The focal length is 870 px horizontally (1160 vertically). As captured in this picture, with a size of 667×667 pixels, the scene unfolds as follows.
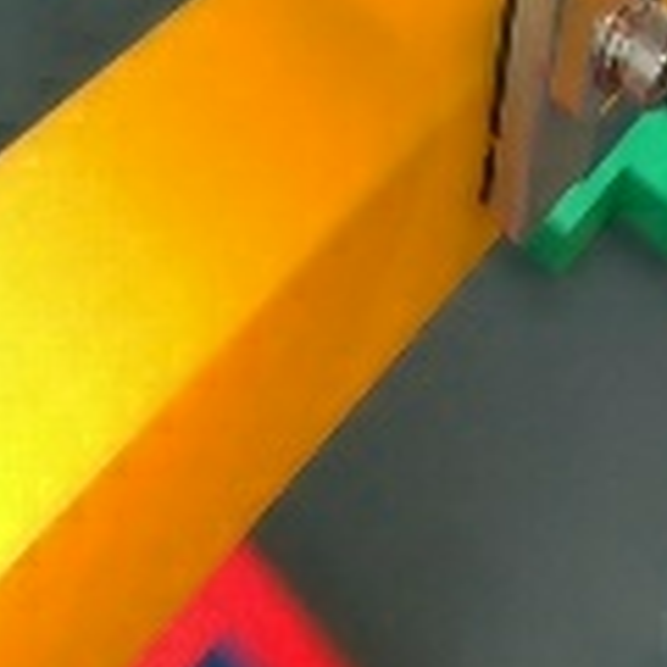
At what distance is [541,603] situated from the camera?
1.333 feet

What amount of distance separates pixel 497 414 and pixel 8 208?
0.358 metres

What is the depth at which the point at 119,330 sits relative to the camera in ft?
0.367

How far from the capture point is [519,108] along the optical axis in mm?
127

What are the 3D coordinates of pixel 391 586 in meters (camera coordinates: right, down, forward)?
(0.028, 0.088, 0.413)

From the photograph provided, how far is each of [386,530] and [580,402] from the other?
11.5cm

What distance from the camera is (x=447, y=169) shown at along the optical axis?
5.29 inches

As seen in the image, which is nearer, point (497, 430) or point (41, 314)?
point (41, 314)

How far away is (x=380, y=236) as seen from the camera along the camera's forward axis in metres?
0.129

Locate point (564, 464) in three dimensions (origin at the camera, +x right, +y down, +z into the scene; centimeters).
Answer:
(11.6, 4.9, 43.7)

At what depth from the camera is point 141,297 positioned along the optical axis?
4.48 inches

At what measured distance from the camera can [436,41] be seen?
133 millimetres

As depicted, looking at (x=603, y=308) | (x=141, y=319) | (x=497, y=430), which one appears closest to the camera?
(x=141, y=319)

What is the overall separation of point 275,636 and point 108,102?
0.250m

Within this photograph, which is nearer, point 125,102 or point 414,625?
point 125,102

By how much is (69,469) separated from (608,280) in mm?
425

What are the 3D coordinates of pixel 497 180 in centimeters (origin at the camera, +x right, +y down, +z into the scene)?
(2.7, -1.9, 14.0)

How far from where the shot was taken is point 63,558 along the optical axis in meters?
0.107

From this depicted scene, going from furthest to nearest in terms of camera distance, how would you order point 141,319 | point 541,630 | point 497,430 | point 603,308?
1. point 603,308
2. point 497,430
3. point 541,630
4. point 141,319

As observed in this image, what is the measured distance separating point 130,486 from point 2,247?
3.0cm

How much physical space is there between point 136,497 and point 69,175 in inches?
1.39

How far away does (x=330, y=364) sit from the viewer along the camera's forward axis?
0.136 metres

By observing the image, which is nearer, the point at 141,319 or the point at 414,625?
the point at 141,319
